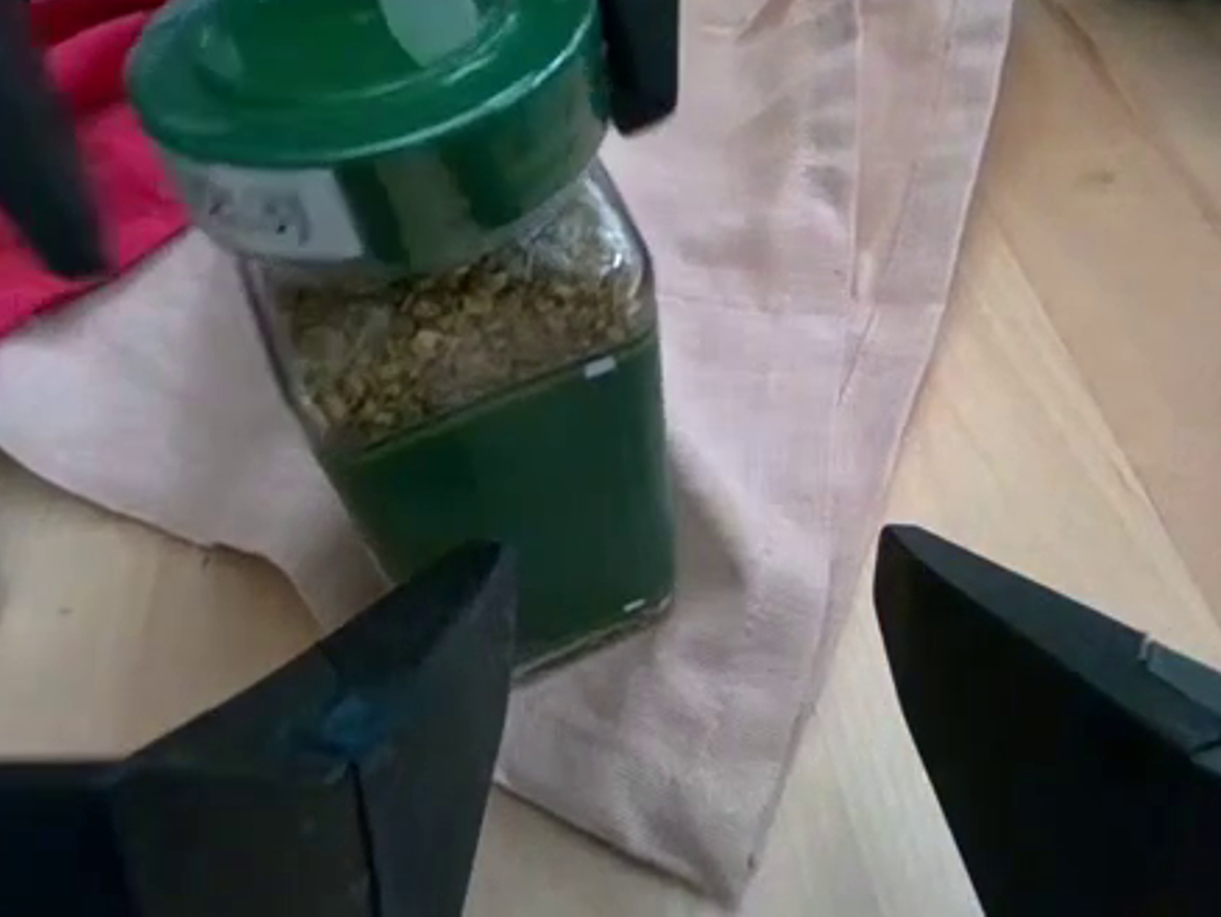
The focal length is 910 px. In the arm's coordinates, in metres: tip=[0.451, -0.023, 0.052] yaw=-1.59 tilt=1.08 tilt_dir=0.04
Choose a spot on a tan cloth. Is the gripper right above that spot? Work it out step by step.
Tan cloth: pixel (834, 333)
Spot straight below the gripper: (716, 727)
Error right in the image ≈ 0.031 m
Error up in the image ≈ 0.083 m
Image right, in the arm's axes = (cos(yaw), sin(yaw)) = (cos(-1.59), sin(-1.59)) = (-0.019, -1.000)
Image up, in the arm's axes = (-sin(yaw), cos(yaw)) = (1.000, -0.019)
Move = error right × image right + error up × image up = 0.031 × (-0.019, -1.000) + 0.083 × (1.000, -0.019) = (0.082, -0.033) m
Goal = tip + move = (0.451, -0.023) + (0.082, -0.033) = (0.533, -0.056) m
Length of the move = √(0.082² + (-0.033)²) = 0.088 m
Lined up (within 0.02 m)? 0.088 ≥ 0.02, so no
